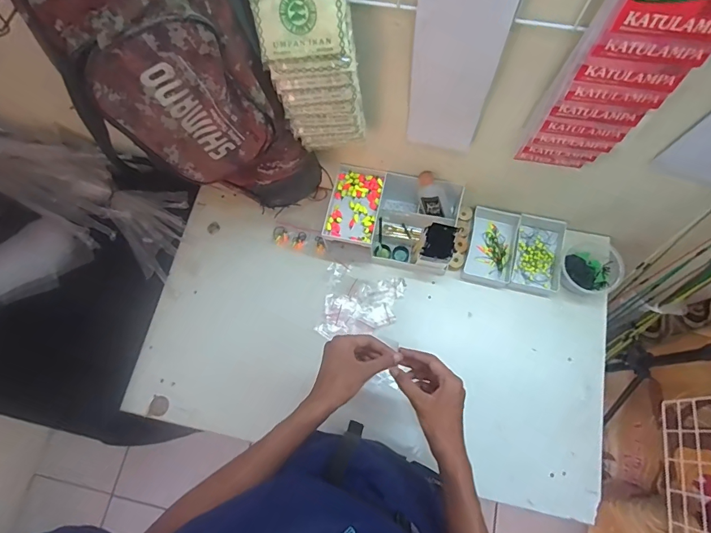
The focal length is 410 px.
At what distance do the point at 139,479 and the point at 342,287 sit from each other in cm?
105.7

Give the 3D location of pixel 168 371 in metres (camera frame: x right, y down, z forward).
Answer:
(-0.339, 0.190, 0.752)

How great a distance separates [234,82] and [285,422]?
1.316 ft

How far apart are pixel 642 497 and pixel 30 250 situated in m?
1.48

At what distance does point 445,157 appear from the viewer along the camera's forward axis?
655mm

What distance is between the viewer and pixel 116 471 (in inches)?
55.21

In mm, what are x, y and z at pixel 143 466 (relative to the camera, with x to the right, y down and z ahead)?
(-675, 637, 1319)

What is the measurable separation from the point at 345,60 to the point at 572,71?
0.24 metres

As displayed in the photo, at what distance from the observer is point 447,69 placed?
0.48 meters

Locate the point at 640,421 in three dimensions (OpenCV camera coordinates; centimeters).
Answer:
(77.2, 42.0, 112.3)

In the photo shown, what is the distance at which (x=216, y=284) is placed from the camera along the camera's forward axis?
80.1cm

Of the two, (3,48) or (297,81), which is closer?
(297,81)

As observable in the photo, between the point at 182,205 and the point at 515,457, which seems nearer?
the point at 515,457

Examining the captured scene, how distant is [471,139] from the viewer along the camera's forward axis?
598 mm

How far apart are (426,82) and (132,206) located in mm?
620

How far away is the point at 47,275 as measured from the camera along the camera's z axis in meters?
0.81

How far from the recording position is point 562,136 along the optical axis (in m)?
0.54

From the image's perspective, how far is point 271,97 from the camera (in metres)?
0.50

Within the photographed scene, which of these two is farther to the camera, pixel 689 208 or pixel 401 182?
pixel 401 182

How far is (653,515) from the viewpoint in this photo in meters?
0.92

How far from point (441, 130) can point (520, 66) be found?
0.14m

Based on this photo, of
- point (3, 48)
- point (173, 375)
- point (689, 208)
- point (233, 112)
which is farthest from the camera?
point (3, 48)

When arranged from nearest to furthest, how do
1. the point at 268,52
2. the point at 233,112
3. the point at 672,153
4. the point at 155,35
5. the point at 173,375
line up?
the point at 155,35 → the point at 268,52 → the point at 233,112 → the point at 672,153 → the point at 173,375
